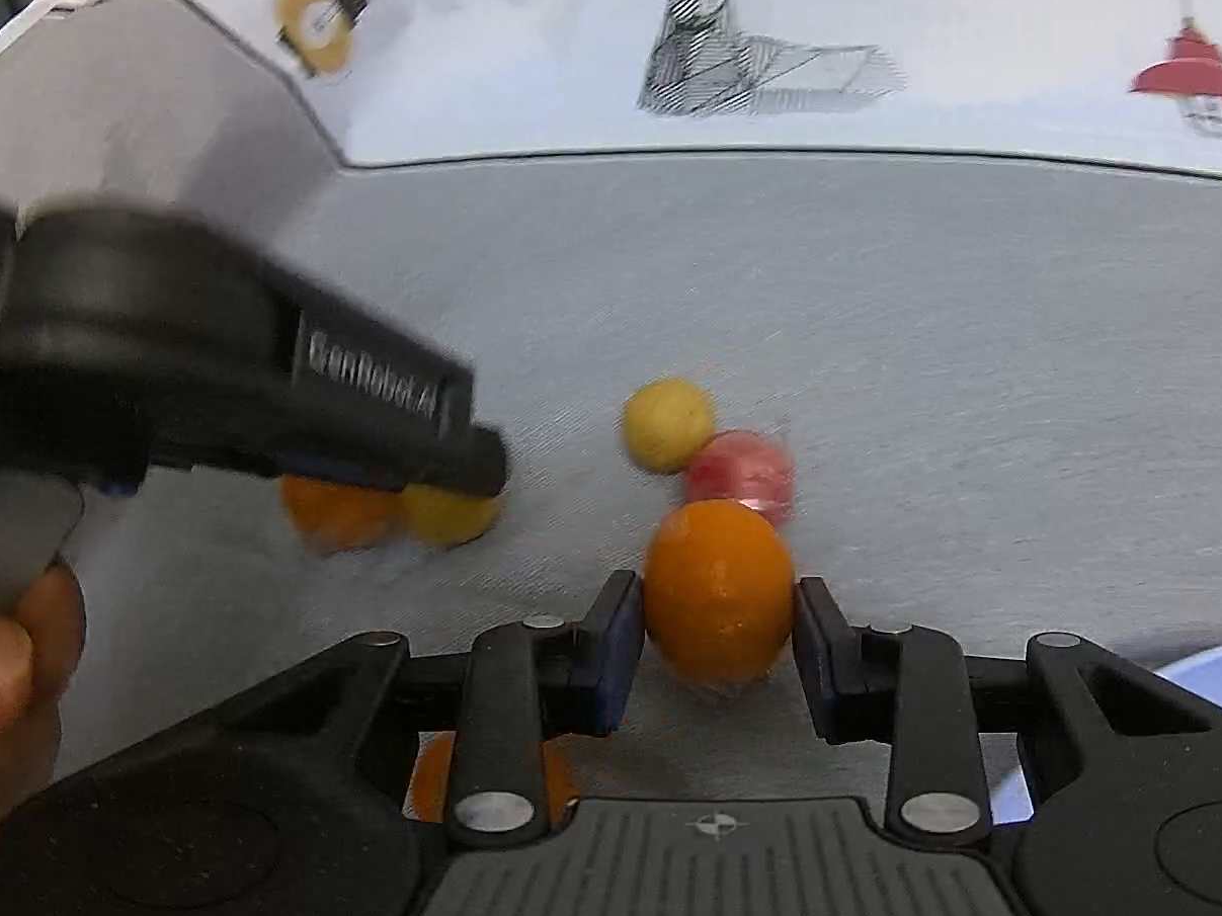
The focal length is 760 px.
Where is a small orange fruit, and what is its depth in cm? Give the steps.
Pixel: (717, 584)
Endpoints: (718, 499), (718, 683)
Size in the image = 683 − 499 = 184 px
Physical size ≈ 3.5 cm
Depth = focal length × physical size ÷ size in the image = 760 × 3.5 ÷ 184 = 14.5 cm
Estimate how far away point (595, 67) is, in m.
0.359
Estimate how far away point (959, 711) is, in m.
0.075
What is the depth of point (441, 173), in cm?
33.2
